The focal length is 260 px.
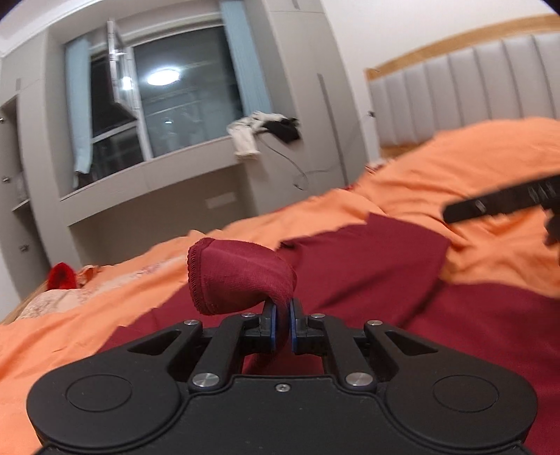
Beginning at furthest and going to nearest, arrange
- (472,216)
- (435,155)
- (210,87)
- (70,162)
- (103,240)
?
(210,87), (103,240), (70,162), (435,155), (472,216)

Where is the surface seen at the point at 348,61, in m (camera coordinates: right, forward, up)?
(0.525, 1.799, 1.544)

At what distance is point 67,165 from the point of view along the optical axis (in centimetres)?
147.6

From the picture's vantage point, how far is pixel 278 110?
2094 mm

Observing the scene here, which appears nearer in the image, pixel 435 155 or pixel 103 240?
pixel 435 155

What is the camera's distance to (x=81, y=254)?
1493 mm

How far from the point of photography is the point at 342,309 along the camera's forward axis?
278mm

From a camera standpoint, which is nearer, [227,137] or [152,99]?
[227,137]

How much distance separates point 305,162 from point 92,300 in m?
1.724

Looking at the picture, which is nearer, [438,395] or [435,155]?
[438,395]

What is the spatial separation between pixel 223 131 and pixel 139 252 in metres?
1.451

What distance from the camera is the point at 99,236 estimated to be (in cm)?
192.0

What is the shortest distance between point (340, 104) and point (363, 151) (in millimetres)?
448

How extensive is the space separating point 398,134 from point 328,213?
3.443 ft

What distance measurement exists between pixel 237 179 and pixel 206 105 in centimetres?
94.4

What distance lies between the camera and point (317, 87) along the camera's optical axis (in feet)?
6.035

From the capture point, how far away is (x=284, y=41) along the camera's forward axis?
166.4cm

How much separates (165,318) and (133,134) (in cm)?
242.3

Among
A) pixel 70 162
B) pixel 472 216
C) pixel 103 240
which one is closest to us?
pixel 472 216

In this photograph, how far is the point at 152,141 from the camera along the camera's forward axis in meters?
2.191

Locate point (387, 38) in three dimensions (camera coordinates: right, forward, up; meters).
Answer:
(0.709, 1.329, 1.441)

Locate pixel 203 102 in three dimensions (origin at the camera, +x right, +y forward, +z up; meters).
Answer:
(-0.851, 2.329, 1.442)

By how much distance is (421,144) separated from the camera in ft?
3.994
